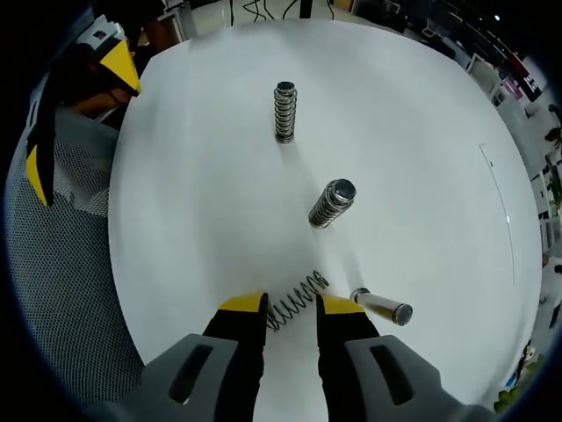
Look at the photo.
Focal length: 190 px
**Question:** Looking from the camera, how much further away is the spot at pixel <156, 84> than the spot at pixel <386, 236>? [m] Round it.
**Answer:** 0.05 m

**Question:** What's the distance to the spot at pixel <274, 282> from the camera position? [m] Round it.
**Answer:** 0.13 m

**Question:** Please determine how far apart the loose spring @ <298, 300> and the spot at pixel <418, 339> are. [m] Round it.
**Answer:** 0.13 m

